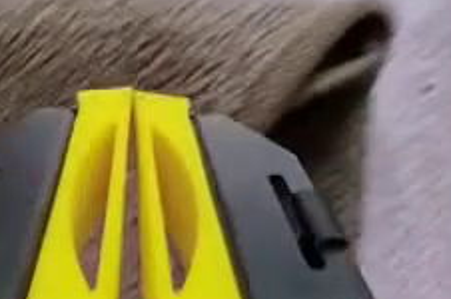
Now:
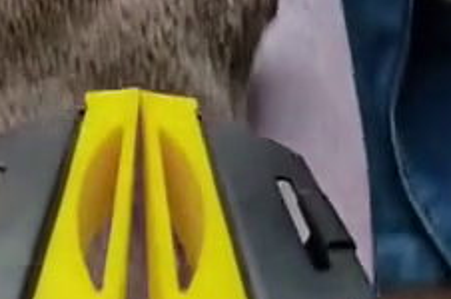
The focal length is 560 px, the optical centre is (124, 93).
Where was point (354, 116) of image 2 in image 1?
out of view
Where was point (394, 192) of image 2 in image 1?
out of view
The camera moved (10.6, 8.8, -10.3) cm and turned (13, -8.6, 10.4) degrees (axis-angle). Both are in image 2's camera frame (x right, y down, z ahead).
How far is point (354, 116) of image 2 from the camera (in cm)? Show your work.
In image 1: out of view, so can't triangulate
Depth by eye ~ 31.7 cm
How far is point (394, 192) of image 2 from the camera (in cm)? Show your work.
In image 1: out of view, so can't triangulate
Depth by eye ~ 27.8 cm
